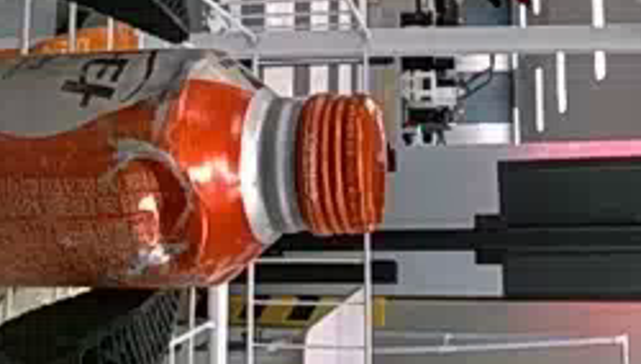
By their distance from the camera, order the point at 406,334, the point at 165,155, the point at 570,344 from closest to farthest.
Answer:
the point at 165,155 → the point at 570,344 → the point at 406,334

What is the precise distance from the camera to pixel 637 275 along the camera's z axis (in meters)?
1.17

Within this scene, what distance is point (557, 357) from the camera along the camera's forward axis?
5.949 ft

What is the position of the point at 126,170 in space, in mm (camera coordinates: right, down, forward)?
(-43, -3, 131)

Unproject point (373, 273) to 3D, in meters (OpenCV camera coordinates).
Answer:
(0.148, 0.247, 1.529)

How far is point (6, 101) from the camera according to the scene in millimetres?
141

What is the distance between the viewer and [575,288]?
121.3 centimetres

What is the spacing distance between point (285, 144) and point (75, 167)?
47 millimetres

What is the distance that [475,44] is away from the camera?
0.35 m

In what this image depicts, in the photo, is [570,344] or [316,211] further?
[570,344]

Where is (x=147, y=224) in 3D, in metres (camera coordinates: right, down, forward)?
(-0.039, 0.009, 0.134)

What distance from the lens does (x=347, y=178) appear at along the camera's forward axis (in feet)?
0.45

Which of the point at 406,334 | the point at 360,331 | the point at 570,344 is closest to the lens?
the point at 360,331

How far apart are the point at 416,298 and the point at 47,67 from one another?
6.427ft

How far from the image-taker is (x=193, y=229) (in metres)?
0.14

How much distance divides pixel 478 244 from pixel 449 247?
0.203 feet

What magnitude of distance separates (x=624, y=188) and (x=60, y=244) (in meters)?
1.27

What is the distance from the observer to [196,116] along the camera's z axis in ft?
0.44

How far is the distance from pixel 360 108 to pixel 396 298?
1.95 m

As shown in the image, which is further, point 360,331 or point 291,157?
point 360,331

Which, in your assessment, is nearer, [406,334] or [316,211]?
[316,211]

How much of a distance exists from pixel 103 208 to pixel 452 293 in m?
1.96

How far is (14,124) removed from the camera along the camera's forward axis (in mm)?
138
